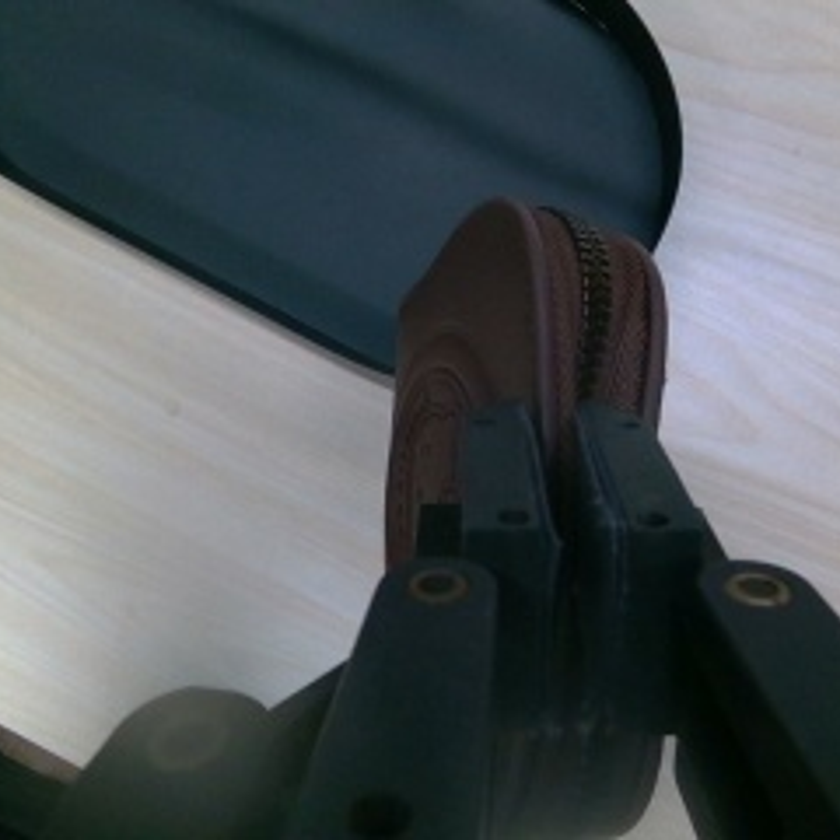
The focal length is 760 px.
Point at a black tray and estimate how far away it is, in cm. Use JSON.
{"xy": [278, 134], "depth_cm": 28.6}
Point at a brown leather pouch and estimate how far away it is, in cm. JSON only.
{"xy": [530, 309], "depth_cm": 12.7}
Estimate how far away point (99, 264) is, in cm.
29.4
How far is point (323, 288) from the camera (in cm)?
28.8
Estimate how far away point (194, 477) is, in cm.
29.7
